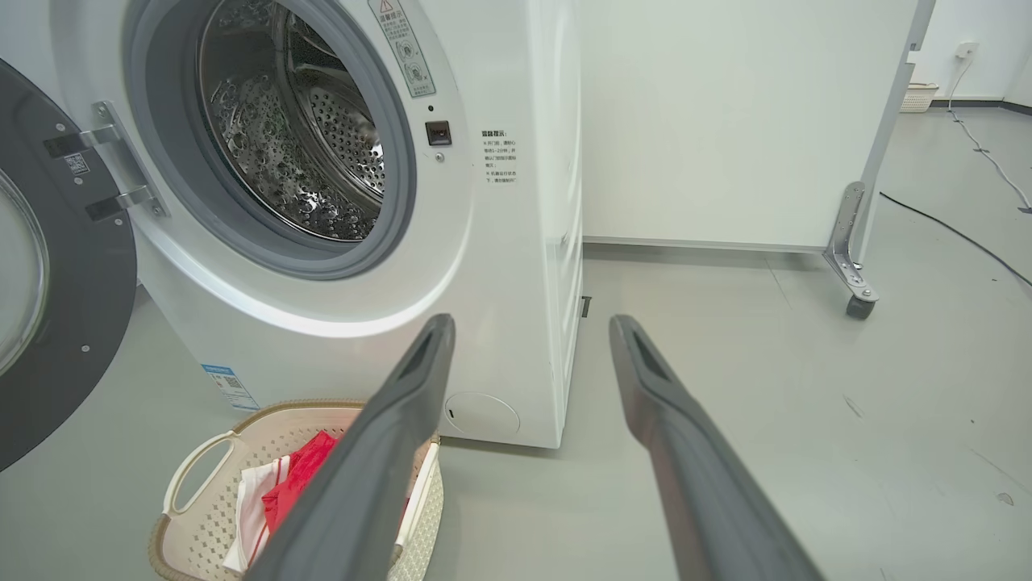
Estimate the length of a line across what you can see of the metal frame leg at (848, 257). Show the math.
True size ≈ 24.6 cm
Opposite edges: (842, 201), (855, 317)
Size in pixels = √((855 - 842)² + (317 - 201)²) = 117 px
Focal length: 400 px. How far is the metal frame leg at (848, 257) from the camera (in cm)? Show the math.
Depth = focal length × true size / size in pixels = 400 × 24.6 / 117 = 84.1 cm
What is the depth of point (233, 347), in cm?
57.6
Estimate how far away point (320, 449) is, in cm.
50.3
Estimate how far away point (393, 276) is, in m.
0.463
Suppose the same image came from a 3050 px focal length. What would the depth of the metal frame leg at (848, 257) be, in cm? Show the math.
Depth = focal length × true size / size in pixels = 3050 × 24.6 / 117 = 641.3 cm
